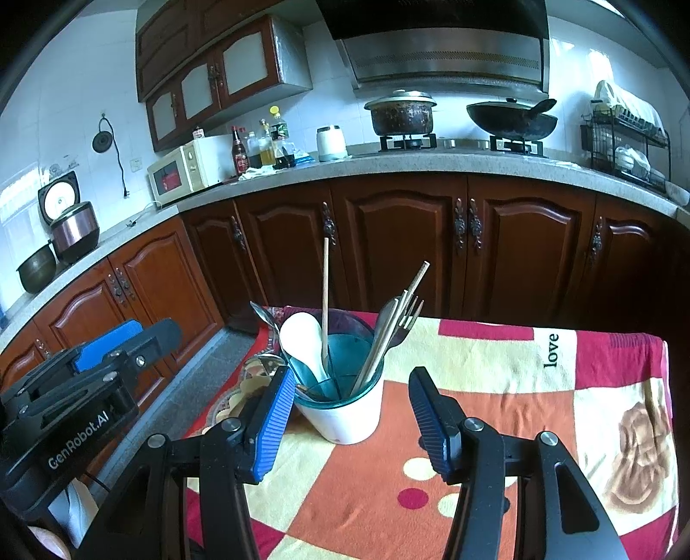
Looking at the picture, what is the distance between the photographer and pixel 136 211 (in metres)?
1.161

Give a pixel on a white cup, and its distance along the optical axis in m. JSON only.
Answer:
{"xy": [345, 424], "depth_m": 0.278}

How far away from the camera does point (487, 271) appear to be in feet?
2.329

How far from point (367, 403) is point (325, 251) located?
0.183m

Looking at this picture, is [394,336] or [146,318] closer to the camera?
[394,336]

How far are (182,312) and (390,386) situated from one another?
1144 millimetres

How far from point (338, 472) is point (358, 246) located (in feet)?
2.209

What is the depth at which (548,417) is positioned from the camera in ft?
0.899

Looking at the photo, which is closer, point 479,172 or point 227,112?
point 479,172

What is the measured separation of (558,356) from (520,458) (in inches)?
14.64

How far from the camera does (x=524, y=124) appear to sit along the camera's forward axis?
20.69 inches

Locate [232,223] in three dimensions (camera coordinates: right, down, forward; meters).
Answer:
(-0.452, -0.326, 0.945)

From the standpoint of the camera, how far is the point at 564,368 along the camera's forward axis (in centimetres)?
30.4

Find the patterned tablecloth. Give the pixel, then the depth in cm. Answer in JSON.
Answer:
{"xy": [475, 358], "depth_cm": 36.7}

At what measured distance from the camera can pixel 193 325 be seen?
47.21 inches

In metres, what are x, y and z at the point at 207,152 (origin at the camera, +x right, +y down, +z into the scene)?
(-0.721, -0.792, 1.063)

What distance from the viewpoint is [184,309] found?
1.135 metres

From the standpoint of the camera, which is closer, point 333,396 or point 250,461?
point 250,461

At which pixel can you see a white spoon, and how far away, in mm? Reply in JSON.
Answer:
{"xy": [302, 336], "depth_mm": 311}

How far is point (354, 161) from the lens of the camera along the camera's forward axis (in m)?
0.650
